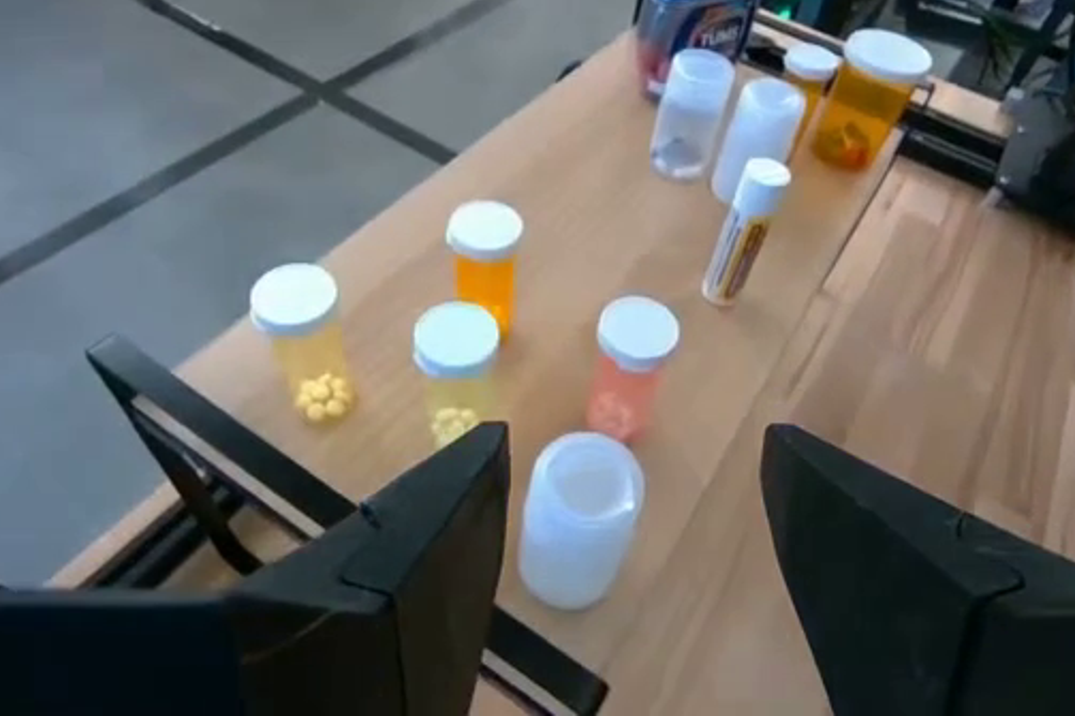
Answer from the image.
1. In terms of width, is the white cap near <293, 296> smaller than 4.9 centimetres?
yes
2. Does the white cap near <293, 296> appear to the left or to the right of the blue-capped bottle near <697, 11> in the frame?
left
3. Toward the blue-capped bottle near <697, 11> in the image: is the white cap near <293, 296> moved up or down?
up
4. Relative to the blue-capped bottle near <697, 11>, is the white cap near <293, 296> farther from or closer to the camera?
closer
